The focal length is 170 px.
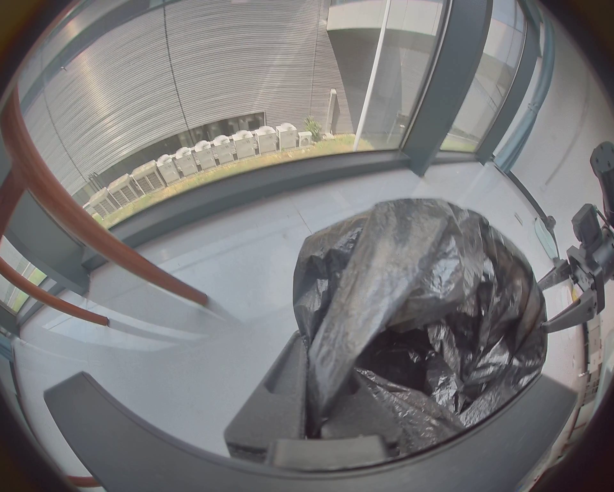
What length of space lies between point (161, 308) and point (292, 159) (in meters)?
0.587

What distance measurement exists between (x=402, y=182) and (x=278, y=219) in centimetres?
56.6

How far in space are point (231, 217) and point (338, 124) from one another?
1.555 ft

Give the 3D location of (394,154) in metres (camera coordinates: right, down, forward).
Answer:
(0.415, -0.432, 0.669)

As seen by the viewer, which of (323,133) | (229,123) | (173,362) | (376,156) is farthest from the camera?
(376,156)

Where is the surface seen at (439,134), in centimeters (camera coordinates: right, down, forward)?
(55.8, -47.1, 49.9)

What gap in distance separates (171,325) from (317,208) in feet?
1.628

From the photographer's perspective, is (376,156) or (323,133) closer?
(323,133)

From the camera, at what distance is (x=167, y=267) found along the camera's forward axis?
14.11 inches

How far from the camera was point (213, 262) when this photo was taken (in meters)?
0.382

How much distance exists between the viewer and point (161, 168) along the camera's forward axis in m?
0.343

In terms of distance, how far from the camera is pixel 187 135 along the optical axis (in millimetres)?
324

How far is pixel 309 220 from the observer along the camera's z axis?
18.65 inches

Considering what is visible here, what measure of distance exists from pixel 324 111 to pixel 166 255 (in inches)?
25.14

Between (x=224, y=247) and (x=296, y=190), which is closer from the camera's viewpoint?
(x=224, y=247)

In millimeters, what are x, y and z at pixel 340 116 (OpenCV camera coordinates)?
(112, -439, 468)

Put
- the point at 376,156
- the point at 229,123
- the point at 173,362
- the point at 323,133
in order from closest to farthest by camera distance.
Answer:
the point at 173,362 < the point at 229,123 < the point at 323,133 < the point at 376,156

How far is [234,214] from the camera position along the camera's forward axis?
466 millimetres

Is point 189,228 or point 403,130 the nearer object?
point 189,228

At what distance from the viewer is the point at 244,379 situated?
0.258m

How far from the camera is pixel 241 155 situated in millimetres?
445

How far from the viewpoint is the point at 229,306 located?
33.2 centimetres

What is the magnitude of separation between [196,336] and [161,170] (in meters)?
0.445
